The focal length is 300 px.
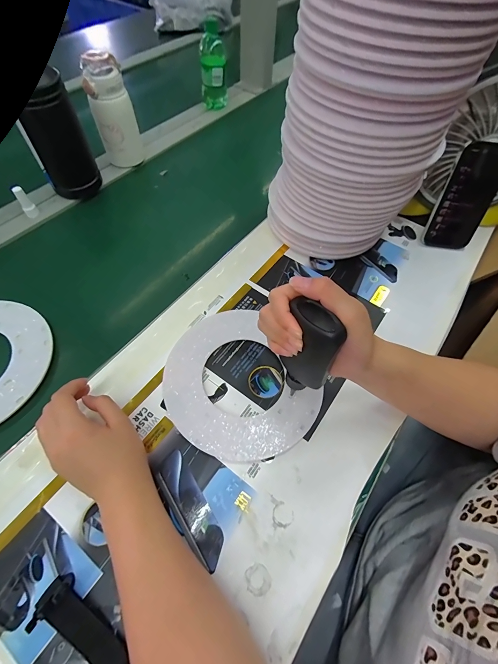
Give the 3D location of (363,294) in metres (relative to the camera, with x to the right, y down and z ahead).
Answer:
(0.174, -0.058, 0.458)

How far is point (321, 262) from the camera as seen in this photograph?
1.597 ft

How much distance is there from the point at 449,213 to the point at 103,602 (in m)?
0.65

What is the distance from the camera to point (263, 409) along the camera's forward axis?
362 millimetres

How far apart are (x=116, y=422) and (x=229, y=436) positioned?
120mm

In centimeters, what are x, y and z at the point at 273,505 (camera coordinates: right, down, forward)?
(2.5, 17.8, 30.8)

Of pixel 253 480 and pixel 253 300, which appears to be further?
pixel 253 300

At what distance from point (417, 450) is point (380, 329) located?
212mm

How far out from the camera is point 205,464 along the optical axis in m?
0.33

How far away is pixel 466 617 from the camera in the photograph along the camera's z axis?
0.667 feet

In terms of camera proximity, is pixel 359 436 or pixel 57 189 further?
pixel 57 189

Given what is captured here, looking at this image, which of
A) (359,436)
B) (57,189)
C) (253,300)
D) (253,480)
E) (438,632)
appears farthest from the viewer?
(57,189)

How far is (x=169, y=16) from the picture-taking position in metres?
0.98

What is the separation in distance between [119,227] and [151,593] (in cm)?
59.5

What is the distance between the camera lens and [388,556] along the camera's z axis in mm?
351

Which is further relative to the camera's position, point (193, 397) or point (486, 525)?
point (193, 397)

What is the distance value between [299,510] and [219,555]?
0.09 metres

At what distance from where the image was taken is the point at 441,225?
487 millimetres

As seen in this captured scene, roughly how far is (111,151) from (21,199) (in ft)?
0.64

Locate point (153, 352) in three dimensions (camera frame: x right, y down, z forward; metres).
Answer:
(-0.126, 0.027, 0.396)

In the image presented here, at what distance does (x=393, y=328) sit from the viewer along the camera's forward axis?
428 millimetres

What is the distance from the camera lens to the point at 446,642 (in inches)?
8.14

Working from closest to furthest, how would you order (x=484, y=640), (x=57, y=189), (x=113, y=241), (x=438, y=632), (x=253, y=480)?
(x=484, y=640), (x=438, y=632), (x=253, y=480), (x=57, y=189), (x=113, y=241)
